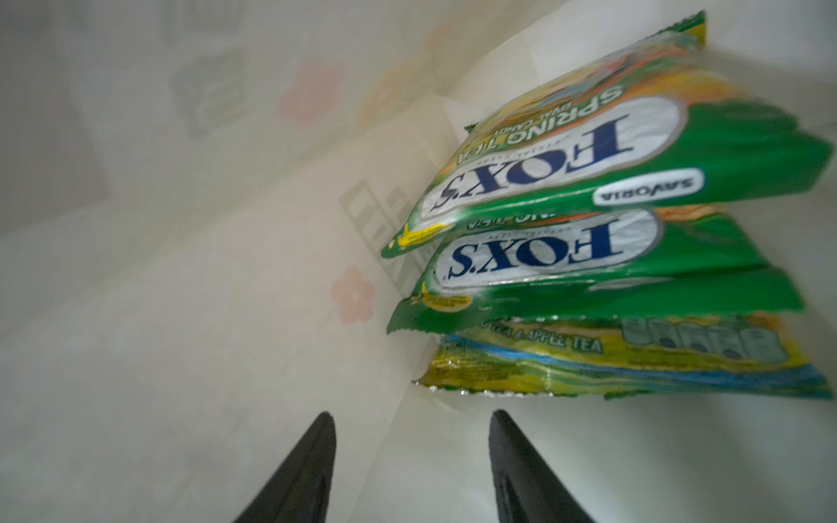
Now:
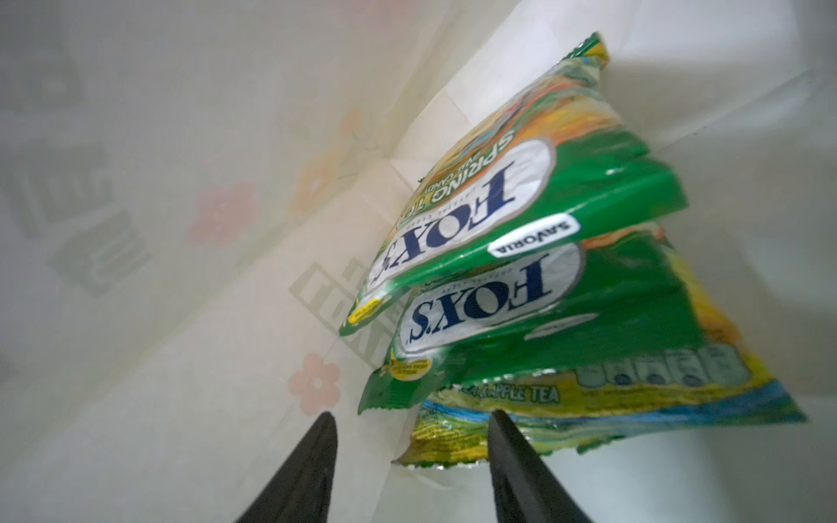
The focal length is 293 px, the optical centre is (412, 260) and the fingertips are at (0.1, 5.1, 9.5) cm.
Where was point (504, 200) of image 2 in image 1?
[618, 149]
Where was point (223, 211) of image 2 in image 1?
[313, 89]
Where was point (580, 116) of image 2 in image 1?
[712, 83]
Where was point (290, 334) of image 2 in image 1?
[335, 242]
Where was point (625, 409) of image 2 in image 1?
[668, 367]
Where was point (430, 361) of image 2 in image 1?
[470, 298]
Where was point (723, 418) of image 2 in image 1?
[758, 386]
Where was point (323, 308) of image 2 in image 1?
[367, 227]
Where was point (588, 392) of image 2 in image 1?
[632, 348]
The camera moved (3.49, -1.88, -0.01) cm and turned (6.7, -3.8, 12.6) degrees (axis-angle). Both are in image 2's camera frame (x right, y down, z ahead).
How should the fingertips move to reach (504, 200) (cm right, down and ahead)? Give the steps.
Match in image 1: (618, 149)
Lens distortion: small
Corrected for the turn = (618, 149) rotated by (-6.7, 3.8, -12.6) degrees = (612, 139)
Shift in x = 612 - 504 = 108 px
Pixels from centre = 612 - 412 = 200 px
Depth = (focal length · move right - pixels from centre · move ahead) / shift = (293 · 3.49 - 200 · (-0.01)) / 108 = (1022.57 - (-2)) / 108 = 1024.57 / 108 = 9.5 cm
Right of the camera = (x - centre x) · depth / focal length = (504 - 412) · 9.5 / 293 = 3.0 cm
Down from the camera = (y - centre y) · depth / focal length = (200 - 260) · 9.5 / 293 = -1.9 cm
From the fingertips = (right, down, depth) - fingertips = (3.0, -1.9, 9.5) - (0.1, 5.1, 9.5) = (2.9, -7.0, 0.0) cm
Would the fingertips close on that exact spot? no
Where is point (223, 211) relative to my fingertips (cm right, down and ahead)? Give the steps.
Match in image 1: (313, 89)
Lens distortion: small
Corrected for the turn = (313, 89) rotated by (-6.7, 3.8, -12.6) degrees = (310, 156)
Shift in x = 310 - 223 = 87 px
Pixels from centre = 310 - 412 = -102 px
Depth = (focal length · move right - pixels from centre · move ahead) / shift = (293 · 3.49 - (-102) · (-0.01)) / 87 = (1022.57 - 1.02) / 87 = 1021.55 / 87 = 11.7 cm
Right of the camera ≈ -7.5 cm
Down from the camera ≈ -1.8 cm
From the fingertips = (right, down, depth) - fingertips = (-7.5, -1.8, 11.7) - (0.1, 5.1, 9.5) = (-7.6, -6.9, 2.2) cm
Would the fingertips close on that exact spot? no
